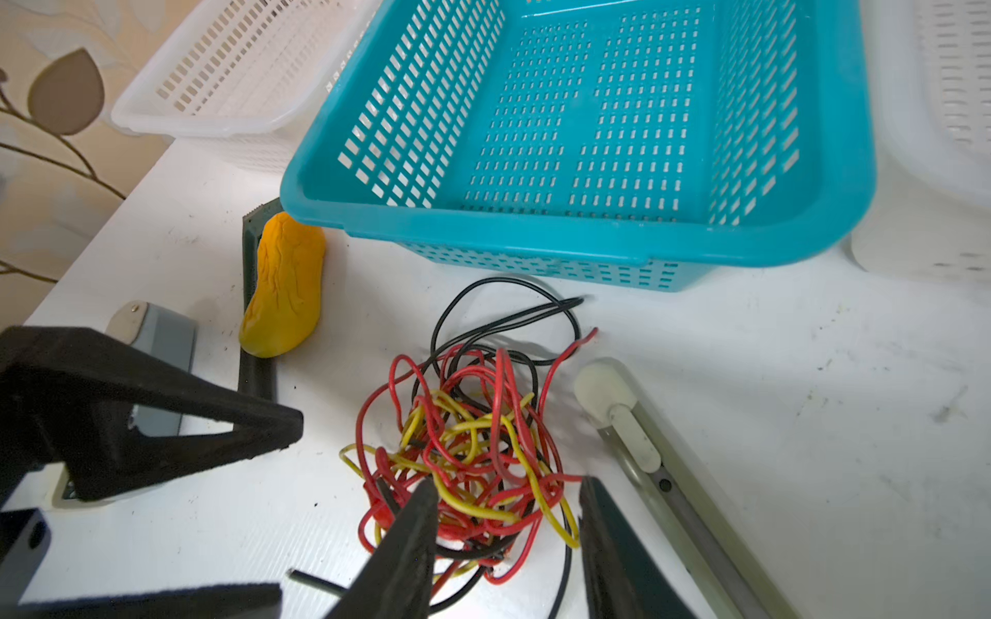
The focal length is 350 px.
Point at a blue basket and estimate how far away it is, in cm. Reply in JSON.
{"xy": [631, 143], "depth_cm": 26.6}
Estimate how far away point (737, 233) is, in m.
0.112
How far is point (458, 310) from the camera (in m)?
0.255
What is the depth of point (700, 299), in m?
0.210
